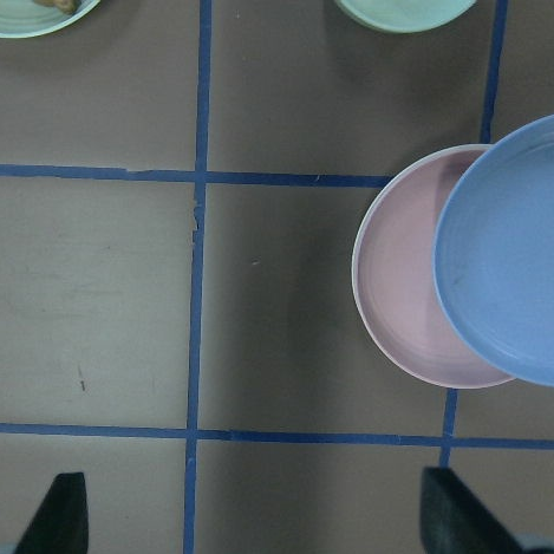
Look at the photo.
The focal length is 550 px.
[INFO] the pink plate at [405, 319] horizontal side vs hand: right
[INFO] left/right shift for the blue plate at [507, 247]: right: 245 millimetres
[INFO] fingertip advance needed to reach the blue plate at [507, 247]: 315 millimetres
[INFO] the pink plate at [405, 319] forward separation from the gripper tips along the approach axis: 332 millimetres
